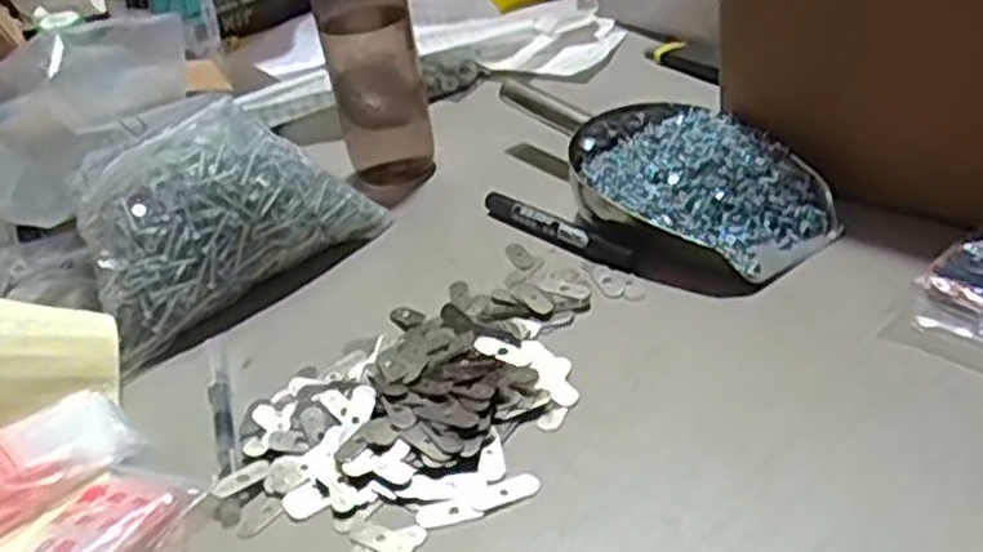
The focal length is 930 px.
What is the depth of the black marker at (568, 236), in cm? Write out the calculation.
Edge pixels: (485, 199), (635, 265)
True span across the line of sight ≈ 10.9 cm
Span in the image = √((635 - 485)² + (265 - 199)²) = 164 px
Distance from the camera = focal length · true span / span in the image = 930 · 10.9 / 164 = 61.8 cm
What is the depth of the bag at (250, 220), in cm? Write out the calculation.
Edge pixels: (120, 362), (389, 211)
True span across the line of sight ≈ 20.3 cm
Span in the image = √((389 - 120)² + (362 - 211)²) = 308 px
Distance from the camera = focal length · true span / span in the image = 930 · 20.3 / 308 = 61.3 cm
